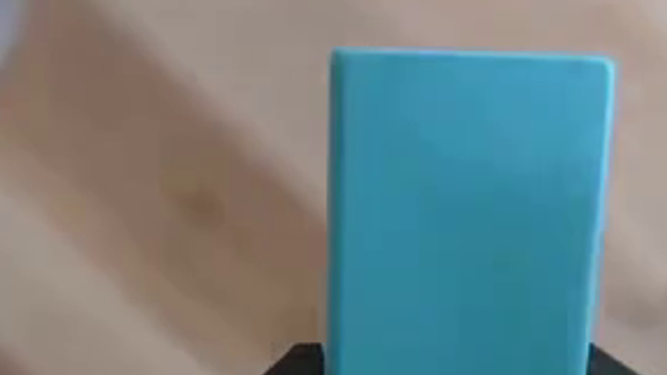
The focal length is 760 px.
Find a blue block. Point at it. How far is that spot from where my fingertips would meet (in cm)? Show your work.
Where the fingertips would meet: at (433, 371), depth ≈ 10.9 cm
Blue block: at (471, 133), depth ≈ 7.9 cm
Ahead = object depth - fingertip depth = 7.9 - 10.9 = -3.0 cm
Right of the fingertips ≈ 0.1 cm
Down from the fingertips ≈ -3.0 cm
Distance = √(ahead² + right² + down²) = √((-3.0)² + 0.1² + (-3.0)²) = 4.2 cm
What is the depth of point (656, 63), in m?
0.185
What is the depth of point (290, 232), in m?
0.174
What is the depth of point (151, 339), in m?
0.171
